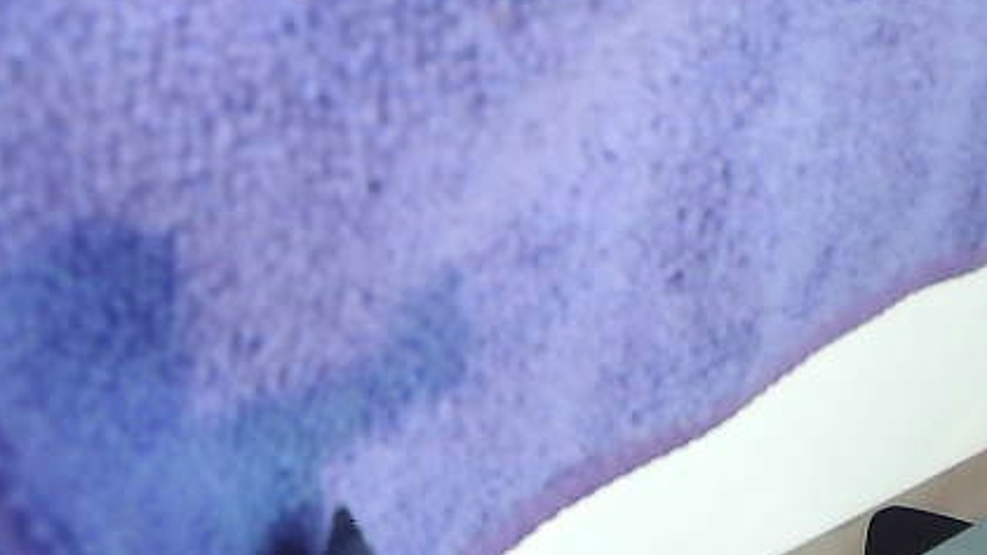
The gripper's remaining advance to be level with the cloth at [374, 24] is 17 millimetres.
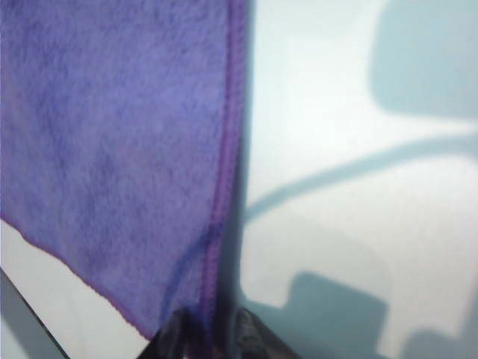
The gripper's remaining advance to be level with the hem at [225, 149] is 23 millimetres.
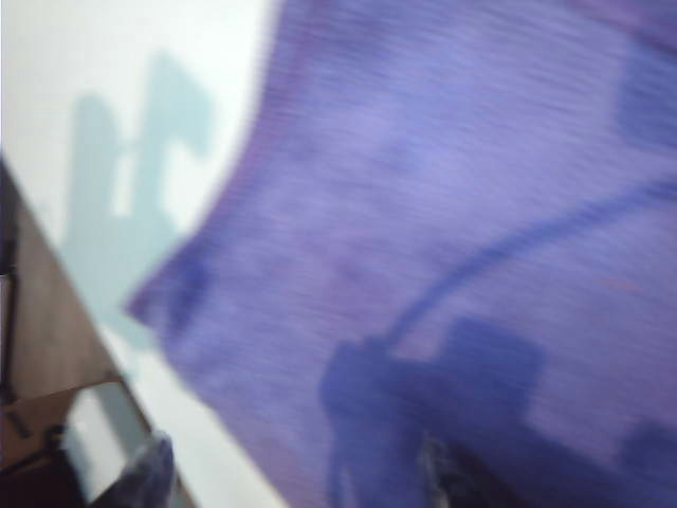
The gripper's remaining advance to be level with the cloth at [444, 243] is 39 millimetres.
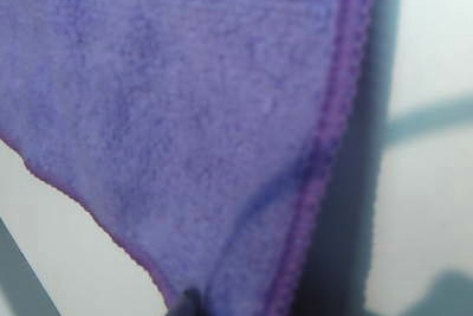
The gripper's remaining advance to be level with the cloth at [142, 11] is 46 millimetres.
